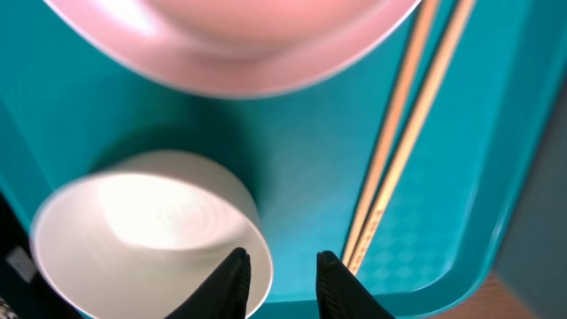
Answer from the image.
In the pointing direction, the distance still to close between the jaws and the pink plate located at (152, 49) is 6.8 centimetres.
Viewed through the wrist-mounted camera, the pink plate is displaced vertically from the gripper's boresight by 6.0 centimetres up.
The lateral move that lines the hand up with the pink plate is 5.9 centimetres to the left.
